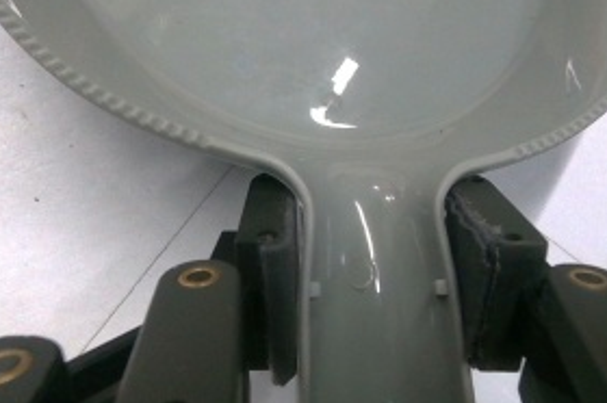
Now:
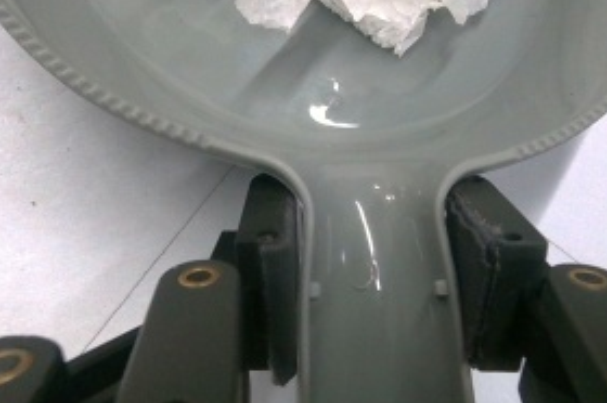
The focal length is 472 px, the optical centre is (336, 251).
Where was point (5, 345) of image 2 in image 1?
on the gripper
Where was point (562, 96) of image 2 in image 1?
[559, 95]
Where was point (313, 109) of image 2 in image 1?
[312, 110]
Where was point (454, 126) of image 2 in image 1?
[452, 125]
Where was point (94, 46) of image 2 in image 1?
[96, 44]
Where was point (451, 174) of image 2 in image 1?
[451, 174]
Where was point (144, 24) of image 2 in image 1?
[145, 23]
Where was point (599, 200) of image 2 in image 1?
[595, 198]
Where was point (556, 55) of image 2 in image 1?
[553, 54]
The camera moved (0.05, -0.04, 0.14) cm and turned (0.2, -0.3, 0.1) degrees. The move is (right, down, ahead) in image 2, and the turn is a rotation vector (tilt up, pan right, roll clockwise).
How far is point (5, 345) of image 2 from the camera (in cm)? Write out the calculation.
In image 1: it moves with the camera, so can't triangulate
Estimated depth ~ 6.2 cm
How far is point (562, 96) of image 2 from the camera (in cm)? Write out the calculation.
In image 1: (559, 95)
Lens distortion: small
With the camera's turn undone = (559, 95) rotated by (-0.2, 0.3, -0.1) degrees = (562, 96)
Shift in x = 562 - 562 = 0 px, too small to triangulate
Estimated depth ~ 11.4 cm
